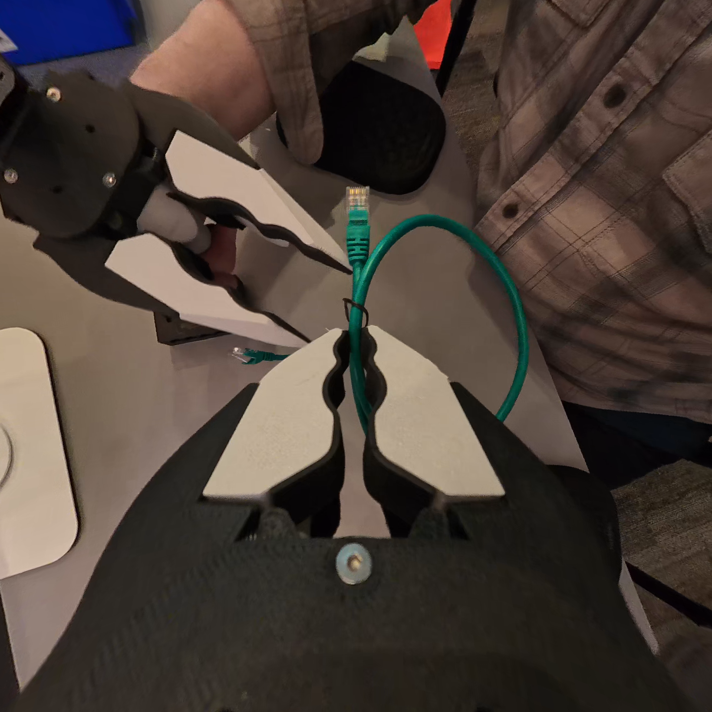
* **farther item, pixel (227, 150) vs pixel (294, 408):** Pixel (227, 150).
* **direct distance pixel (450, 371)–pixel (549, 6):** 28.1 cm.
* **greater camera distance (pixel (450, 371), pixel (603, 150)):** Pixel (450, 371).
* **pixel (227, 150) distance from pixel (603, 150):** 25.8 cm.
